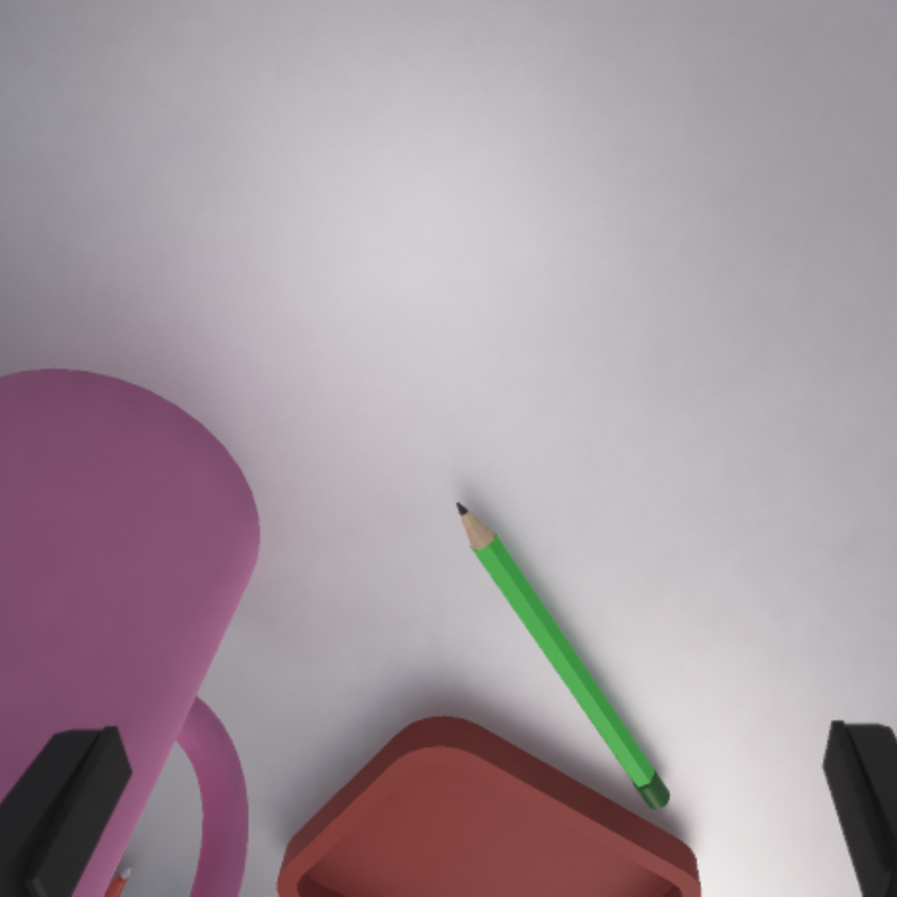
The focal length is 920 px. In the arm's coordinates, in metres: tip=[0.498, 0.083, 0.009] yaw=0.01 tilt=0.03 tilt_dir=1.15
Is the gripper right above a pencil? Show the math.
Pencil: at (564, 659)
Going straight down, the gripper lands at: (508, 393)
Error right in the image ≈ 0.012 m
Error up in the image ≈ -0.071 m
Image right, in the arm's axes = (cos(yaw), sin(yaw)) = (cos(0.01), sin(0.01)) = (1.000, 0.010)
Image up, in the arm's axes = (-sin(yaw), cos(yaw)) = (-0.010, 1.000)
Move = error right * image right + error up * image up = 0.012 * (1.000, 0.010) + (-0.071) * (-0.010, 1.000) = (0.013, -0.071) m
New position = tip + move = (0.498, 0.083) + (0.013, -0.071) = (0.511, 0.012) m
Distance to move = sqrt(0.013^2 + (-0.071)^2) = 0.072 m
Lined up (within 0.02 m)? 0.072 >= 0.02, so no
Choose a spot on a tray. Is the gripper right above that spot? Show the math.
Tray: at (478, 830)
Going straight down, the gripper lands at: (508, 393)
Error right in the image ≈ -0.012 m
Error up in the image ≈ -0.139 m
Image right, in the arm's axes = (cos(yaw), sin(yaw)) = (cos(0.01), sin(0.01)) = (1.000, 0.010)
Image up, in the arm's axes = (-sin(yaw), cos(yaw)) = (-0.010, 1.000)
Move = error right * image right + error up * image up = -0.012 * (1.000, 0.010) + (-0.139) * (-0.010, 1.000) = (-0.011, -0.139) m
New position = tip + move = (0.498, 0.083) + (-0.011, -0.139) = (0.487, -0.056) m
Distance to move = sqrt((-0.011)^2 + (-0.139)^2) = 0.139 m
Lined up (within 0.02 m)? 0.139 >= 0.02, so no
